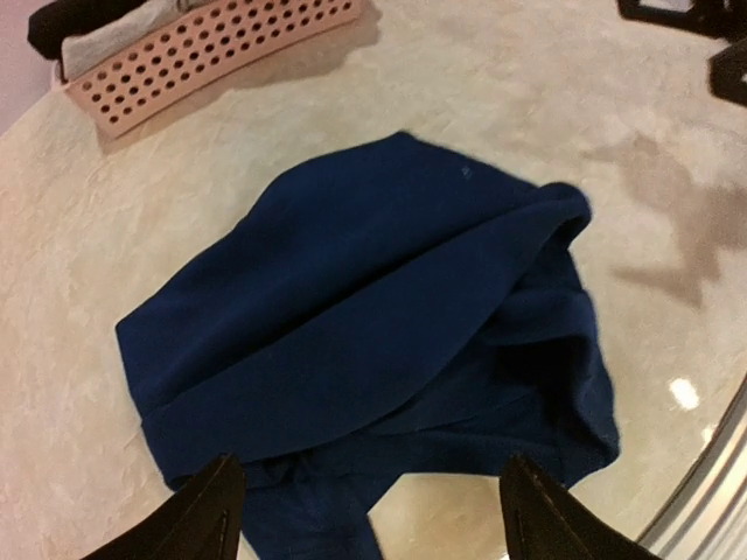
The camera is 0.232 metres above the table.
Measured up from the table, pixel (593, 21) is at 0.000 metres.
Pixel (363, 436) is 0.024 metres above the table.
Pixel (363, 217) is 0.080 metres above the table.
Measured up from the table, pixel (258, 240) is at 0.054 metres.
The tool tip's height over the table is 0.127 metres.
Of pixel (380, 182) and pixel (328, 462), pixel (380, 182) is higher.
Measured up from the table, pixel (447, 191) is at 0.084 metres.
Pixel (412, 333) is 0.075 metres above the table.
